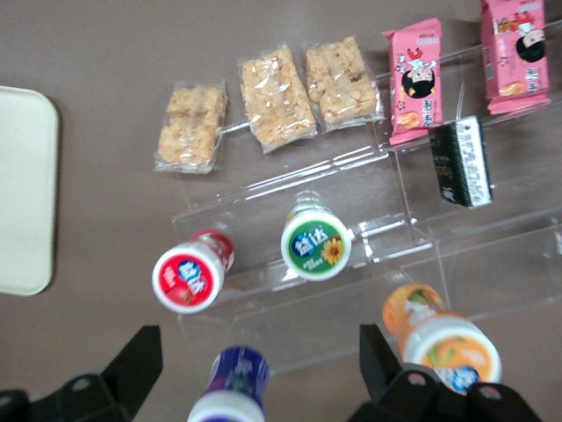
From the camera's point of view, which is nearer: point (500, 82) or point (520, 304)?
point (500, 82)

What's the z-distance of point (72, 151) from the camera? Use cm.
43.3

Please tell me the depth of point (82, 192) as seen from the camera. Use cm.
44.0

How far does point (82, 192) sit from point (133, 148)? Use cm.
9.3

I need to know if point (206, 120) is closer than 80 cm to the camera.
Yes

